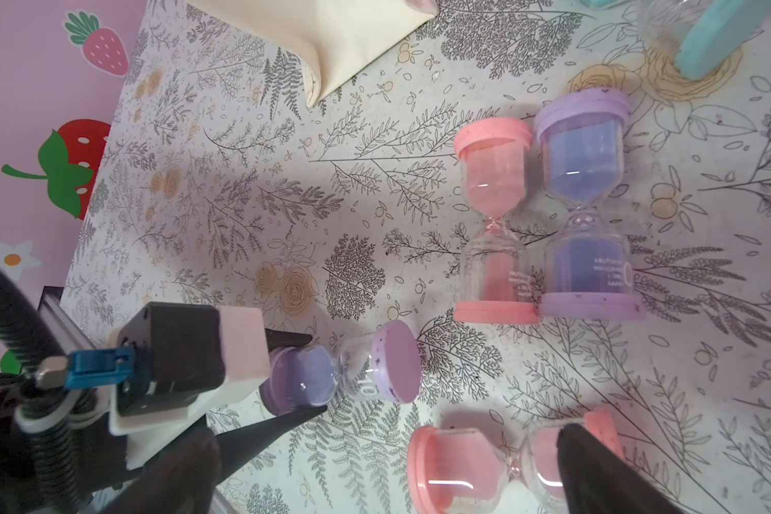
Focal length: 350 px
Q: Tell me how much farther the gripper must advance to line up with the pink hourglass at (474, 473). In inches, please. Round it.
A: 2 in.
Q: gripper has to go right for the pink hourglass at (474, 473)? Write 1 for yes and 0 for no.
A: 1
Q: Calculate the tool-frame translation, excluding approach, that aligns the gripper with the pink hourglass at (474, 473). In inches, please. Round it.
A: 2 in right; 3 in down.
